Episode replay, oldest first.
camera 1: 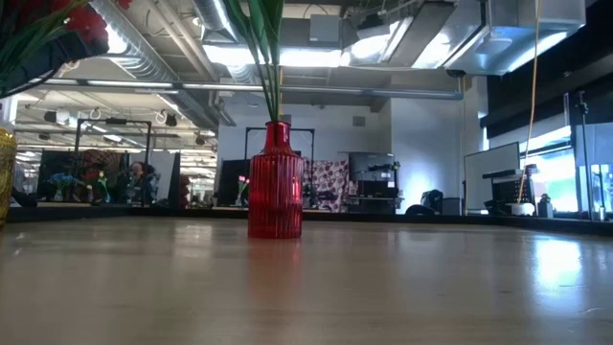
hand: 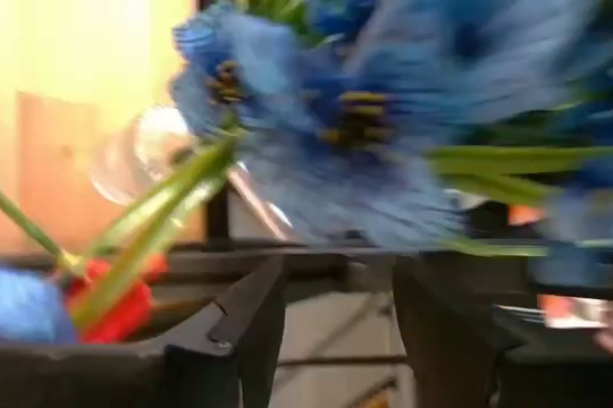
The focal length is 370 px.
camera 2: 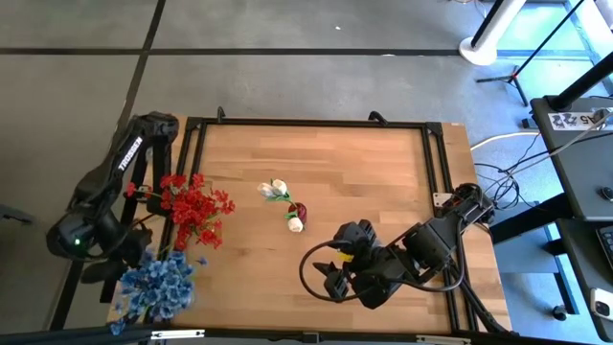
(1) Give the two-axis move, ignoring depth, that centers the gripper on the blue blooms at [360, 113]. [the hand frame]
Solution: 7 millimetres right; 45 millimetres up
